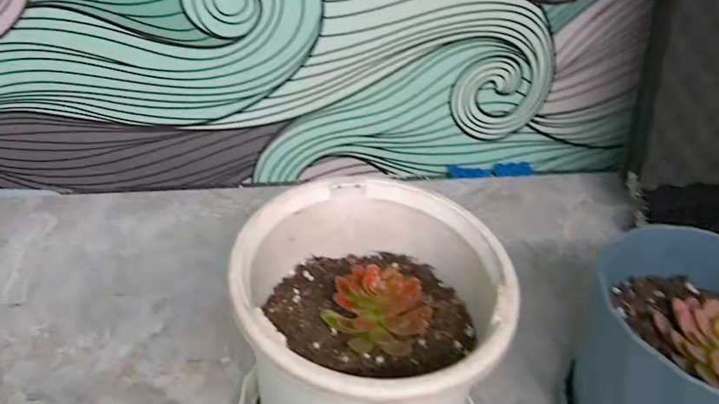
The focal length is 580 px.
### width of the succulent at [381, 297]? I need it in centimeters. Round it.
6 centimeters

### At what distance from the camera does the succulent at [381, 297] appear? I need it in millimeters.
355 millimeters

